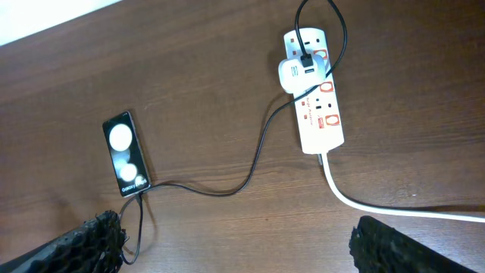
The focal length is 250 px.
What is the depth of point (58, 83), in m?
0.572
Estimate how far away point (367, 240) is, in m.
0.087
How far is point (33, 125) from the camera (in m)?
0.582
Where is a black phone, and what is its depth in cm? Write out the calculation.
Location: (118, 127)
Edges: (116, 116), (137, 193)
Size in the image = sqrt((137 - 116)^2 + (193 - 116)^2) = 80 px
Actual size: about 16.5 cm
Distance from the camera = focal length * actual size / size in the image = 250 * 16.5 / 80 = 51.6 cm
